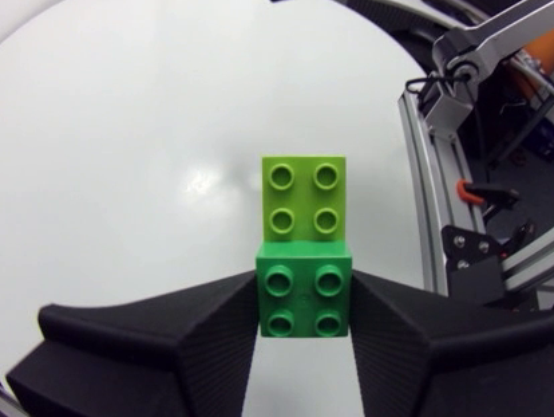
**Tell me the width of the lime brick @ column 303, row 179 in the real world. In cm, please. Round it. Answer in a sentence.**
The lime brick @ column 303, row 179 is roughly 3 centimetres across.

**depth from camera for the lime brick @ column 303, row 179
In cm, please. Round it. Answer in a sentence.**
In camera coordinates, the lime brick @ column 303, row 179 has a depth of 11 centimetres.

